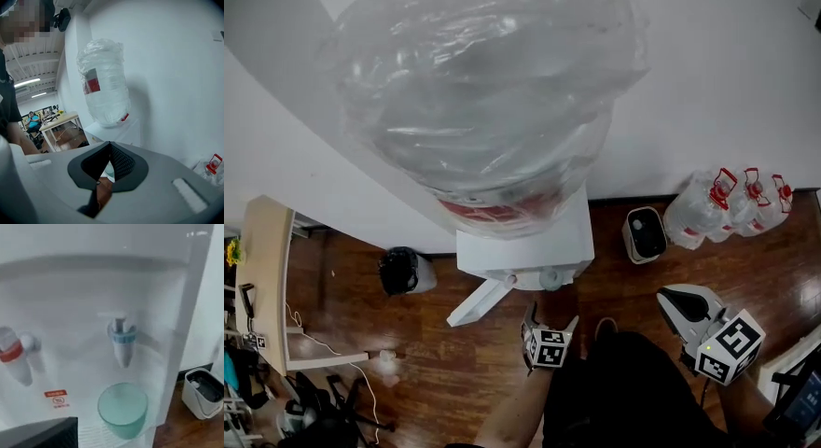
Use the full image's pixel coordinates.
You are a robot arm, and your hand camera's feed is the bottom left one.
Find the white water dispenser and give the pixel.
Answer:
(71, 254)

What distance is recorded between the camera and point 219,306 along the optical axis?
619mm

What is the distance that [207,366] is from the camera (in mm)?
809

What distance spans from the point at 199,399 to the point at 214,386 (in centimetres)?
16.6

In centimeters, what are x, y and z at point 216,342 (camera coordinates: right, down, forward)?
(66.3, 3.1, 72.5)

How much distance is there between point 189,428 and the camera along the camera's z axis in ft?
1.88

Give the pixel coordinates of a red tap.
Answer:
(9,351)

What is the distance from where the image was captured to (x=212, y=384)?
26.05 inches

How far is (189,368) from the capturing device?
79.8cm

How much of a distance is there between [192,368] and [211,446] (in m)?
0.51

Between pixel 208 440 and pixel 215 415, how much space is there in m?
0.16

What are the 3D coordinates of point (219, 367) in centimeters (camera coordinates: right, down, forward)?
(71.2, 21.2, 73.3)

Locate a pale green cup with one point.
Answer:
(122, 409)

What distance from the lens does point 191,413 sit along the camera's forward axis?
0.64 metres

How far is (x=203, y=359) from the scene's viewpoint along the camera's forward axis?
0.78 metres

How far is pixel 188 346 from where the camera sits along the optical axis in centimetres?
71.8
